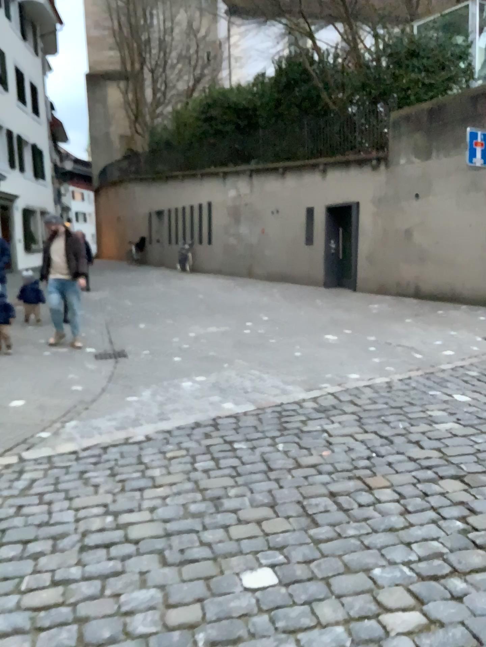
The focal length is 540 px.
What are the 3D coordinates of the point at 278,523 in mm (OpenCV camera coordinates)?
(170, 964, 2518)

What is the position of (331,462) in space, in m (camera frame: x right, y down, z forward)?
(0.52, 0.86, 3.17)

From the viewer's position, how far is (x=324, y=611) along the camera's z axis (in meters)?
1.90

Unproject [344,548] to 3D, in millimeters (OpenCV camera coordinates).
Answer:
(432, 981, 2285)

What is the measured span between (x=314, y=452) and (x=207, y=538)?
3.62 feet

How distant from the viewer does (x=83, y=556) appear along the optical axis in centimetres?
232

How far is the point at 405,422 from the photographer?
3771mm

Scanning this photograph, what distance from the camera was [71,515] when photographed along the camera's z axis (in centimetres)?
267

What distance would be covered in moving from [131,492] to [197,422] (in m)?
1.14

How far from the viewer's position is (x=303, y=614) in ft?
6.21

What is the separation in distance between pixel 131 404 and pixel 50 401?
710 millimetres

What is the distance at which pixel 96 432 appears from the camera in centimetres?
384

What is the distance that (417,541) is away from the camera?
2.32m

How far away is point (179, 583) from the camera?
210 cm

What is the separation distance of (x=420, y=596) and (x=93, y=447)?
7.54 feet

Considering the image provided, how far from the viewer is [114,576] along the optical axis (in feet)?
7.12
